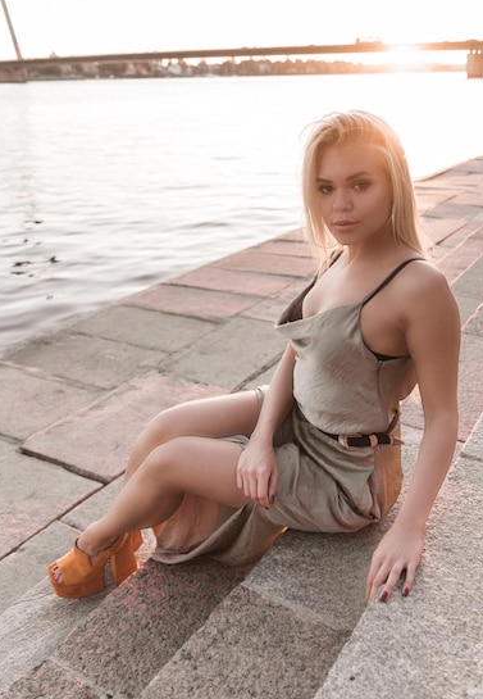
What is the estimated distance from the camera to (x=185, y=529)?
5.31 ft

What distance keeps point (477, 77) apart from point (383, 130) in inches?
1595

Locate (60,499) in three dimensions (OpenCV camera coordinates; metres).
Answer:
(-0.62, 0.52, 2.24)

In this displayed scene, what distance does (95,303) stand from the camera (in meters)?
6.20

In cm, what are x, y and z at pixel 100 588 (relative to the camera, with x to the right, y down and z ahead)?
(-38, 64, 173)

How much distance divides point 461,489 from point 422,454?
0.29m

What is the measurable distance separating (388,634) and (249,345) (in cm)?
240

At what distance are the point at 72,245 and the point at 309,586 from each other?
789cm

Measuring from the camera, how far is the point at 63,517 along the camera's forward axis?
2.15 metres

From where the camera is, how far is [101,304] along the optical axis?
6.17 m

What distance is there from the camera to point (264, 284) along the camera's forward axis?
4.65 m

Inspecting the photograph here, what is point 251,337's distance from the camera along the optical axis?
11.6 feet

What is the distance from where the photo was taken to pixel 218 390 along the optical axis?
2.96 meters

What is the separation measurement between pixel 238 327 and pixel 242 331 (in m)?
0.08

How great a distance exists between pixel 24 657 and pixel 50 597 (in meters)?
0.23

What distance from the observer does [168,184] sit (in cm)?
1344

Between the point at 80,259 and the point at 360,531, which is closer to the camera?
the point at 360,531

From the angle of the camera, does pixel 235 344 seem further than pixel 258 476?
Yes

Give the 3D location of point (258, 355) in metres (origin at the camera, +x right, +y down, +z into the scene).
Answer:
(0.08, 0.03, 3.29)

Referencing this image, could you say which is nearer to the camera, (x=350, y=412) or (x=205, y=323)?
(x=350, y=412)

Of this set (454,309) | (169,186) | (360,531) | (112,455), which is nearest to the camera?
(454,309)

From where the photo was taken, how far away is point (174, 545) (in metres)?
1.63

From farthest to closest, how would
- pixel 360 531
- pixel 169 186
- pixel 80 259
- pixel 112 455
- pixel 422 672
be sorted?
1. pixel 169 186
2. pixel 80 259
3. pixel 112 455
4. pixel 360 531
5. pixel 422 672
